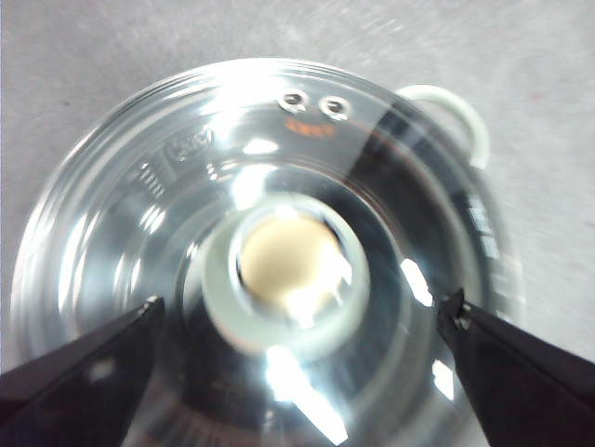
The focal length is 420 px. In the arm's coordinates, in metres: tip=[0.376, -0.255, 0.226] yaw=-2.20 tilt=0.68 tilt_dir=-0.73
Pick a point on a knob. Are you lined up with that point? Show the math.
Knob: pixel (293, 266)
Going straight down, the gripper lands at: (296, 321)
Offset right in the image ≈ -0.003 m
Offset up in the image ≈ 0.019 m
Image right, in the arm's axes = (cos(yaw), sin(yaw)) = (cos(-2.20), sin(-2.20)) = (-0.589, -0.808)
Image up, in the arm's axes = (-sin(yaw), cos(yaw)) = (0.808, -0.589)
Move = offset right * image right + offset up * image up = -0.003 * (-0.589, -0.808) + 0.019 * (0.808, -0.589) = (0.017, -0.009) m
Goal = tip + move = (0.376, -0.255) + (0.017, -0.009) = (0.393, -0.264) m
Length of the move = sqrt(0.017^2 + (-0.009)^2) = 0.019 m
Lined up (within 0.02 m)? 0.019 < 0.02, so yes
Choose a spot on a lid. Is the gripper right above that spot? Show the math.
Lid: pixel (185, 168)
Going straight down, the gripper lands at: (296, 321)
Offset right in the image ≈ -0.065 m
Offset up in the image ≈ 0.099 m
Image right, in the arm's axes = (cos(yaw), sin(yaw)) = (cos(-2.20), sin(-2.20)) = (-0.589, -0.808)
Image up, in the arm's axes = (-sin(yaw), cos(yaw)) = (0.808, -0.589)
Move = offset right * image right + offset up * image up = -0.065 * (-0.589, -0.808) + 0.099 * (0.808, -0.589) = (0.118, -0.006) m
Goal = tip + move = (0.376, -0.255) + (0.118, -0.006) = (0.494, -0.261) m
Length of the move = sqrt(0.118^2 + (-0.006)^2) = 0.118 m
Lined up (within 0.02 m)? 0.118 >= 0.02, so no
